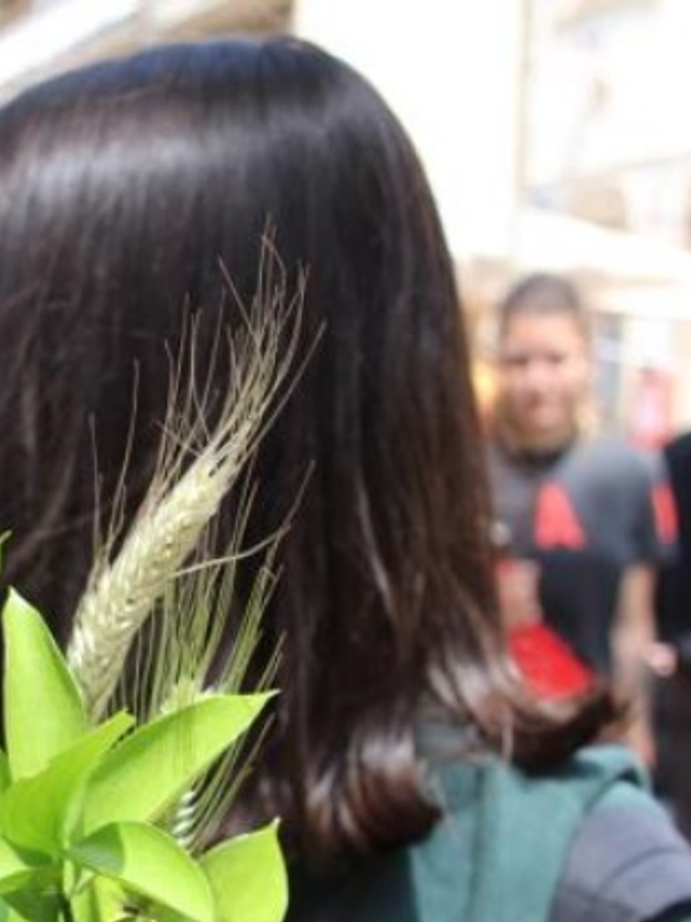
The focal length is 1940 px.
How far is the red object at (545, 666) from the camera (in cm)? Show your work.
Edge pixels: (514, 627), (575, 697)
Actual size ≈ 12.6 cm
Apparent size = √((575 − 514)² + (697 − 627)²) = 93 px
Distance from the camera = focal length × actual size / apparent size = 1940 × 12.6 / 93 = 262.8 cm
